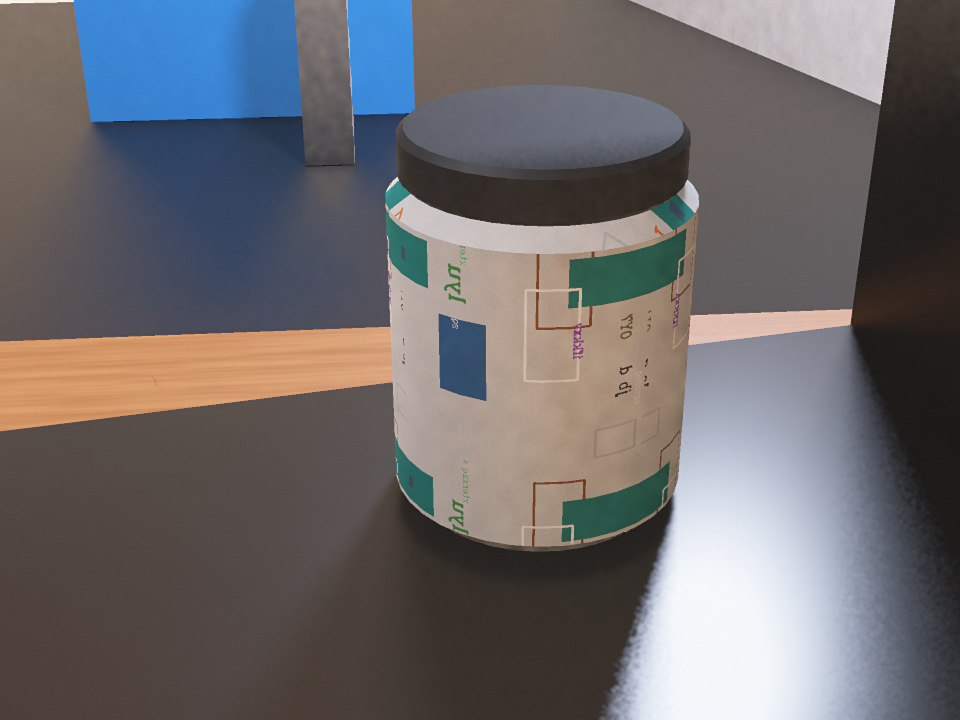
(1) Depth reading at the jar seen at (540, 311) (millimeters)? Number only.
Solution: 332
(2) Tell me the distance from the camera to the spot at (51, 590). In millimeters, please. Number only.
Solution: 359
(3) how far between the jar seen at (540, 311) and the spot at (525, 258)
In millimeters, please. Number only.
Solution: 15
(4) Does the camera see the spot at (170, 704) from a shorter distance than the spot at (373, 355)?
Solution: Yes
